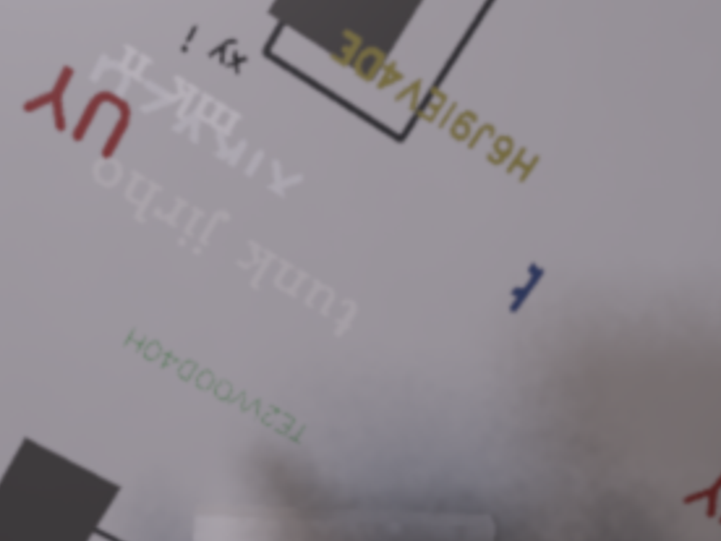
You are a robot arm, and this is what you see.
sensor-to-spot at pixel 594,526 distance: 21 cm
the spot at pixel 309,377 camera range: 19 cm
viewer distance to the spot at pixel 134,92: 17 cm
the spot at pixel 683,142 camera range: 19 cm
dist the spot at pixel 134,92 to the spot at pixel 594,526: 15 cm
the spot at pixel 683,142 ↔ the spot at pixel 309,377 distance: 10 cm
